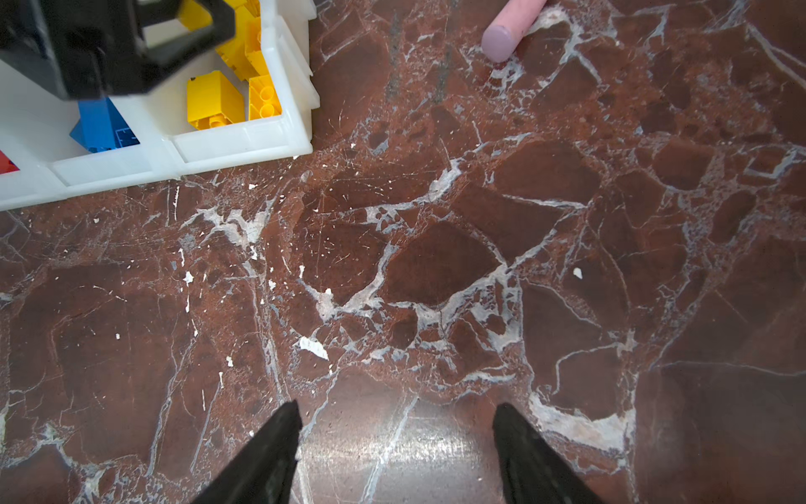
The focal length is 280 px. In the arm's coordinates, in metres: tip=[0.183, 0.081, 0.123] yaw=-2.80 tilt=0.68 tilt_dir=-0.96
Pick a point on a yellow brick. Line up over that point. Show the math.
Yellow brick: pixel (214, 97)
Going straight down, the gripper lands at: (424, 357)
Offset right in the picture: about -0.165 m
Offset up in the picture: about 0.196 m
Picture right, in the arm's axes = (cos(yaw), sin(yaw)) = (cos(-2.80), sin(-2.80)) = (-0.942, -0.335)
Picture up, in the arm's axes = (-sin(yaw), cos(yaw)) = (0.335, -0.942)
Move = offset right * picture right + offset up * picture up = -0.165 * (-0.942, -0.335) + 0.196 * (0.335, -0.942) = (0.221, -0.129) m
Target = tip + move = (0.183, 0.081) + (0.221, -0.129) = (0.404, -0.048) m
Distance to move = sqrt(0.221^2 + (-0.129)^2) = 0.256 m
Lined up before the move (within 0.02 m)? 0.256 >= 0.02, so no
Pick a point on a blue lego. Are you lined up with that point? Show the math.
Blue lego: pixel (102, 132)
Going straight down, the gripper lands at: (424, 357)
Offset right in the picture: about -0.257 m
Offset up in the picture: about 0.170 m
Picture right, in the arm's axes = (cos(yaw), sin(yaw)) = (cos(-2.80), sin(-2.80)) = (-0.942, -0.335)
Picture up, in the arm's axes = (-sin(yaw), cos(yaw)) = (0.335, -0.942)
Move = offset right * picture right + offset up * picture up = -0.257 * (-0.942, -0.335) + 0.170 * (0.335, -0.942) = (0.299, -0.074) m
Target = tip + move = (0.183, 0.081) + (0.299, -0.074) = (0.482, 0.007) m
Distance to move = sqrt(0.299^2 + (-0.074)^2) = 0.308 m
Lined up (within 0.02 m)? 0.308 >= 0.02, so no
